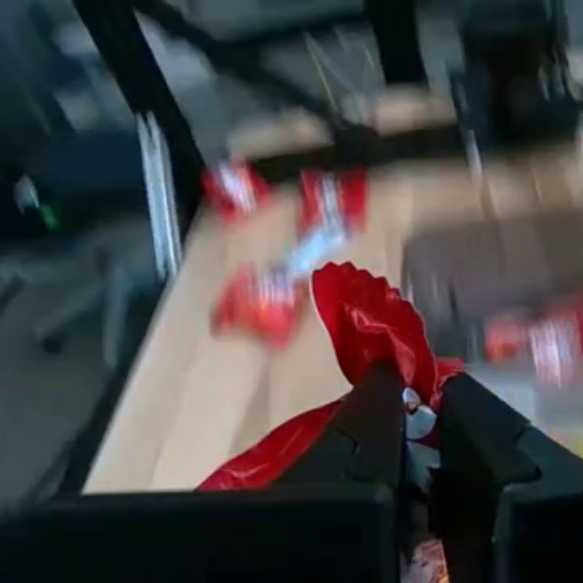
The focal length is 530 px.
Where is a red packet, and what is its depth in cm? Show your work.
Position in the image: (334, 193)
Endpoints: (302, 201), (365, 201)
Span in the image = 365 - 302 = 63 px
Physical span: about 6.7 cm
Depth = focal length * physical span / span in the image = 530 * 6.7 / 63 = 56.4 cm
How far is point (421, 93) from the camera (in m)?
0.692
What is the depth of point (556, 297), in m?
0.385
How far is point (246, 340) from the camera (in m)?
0.432
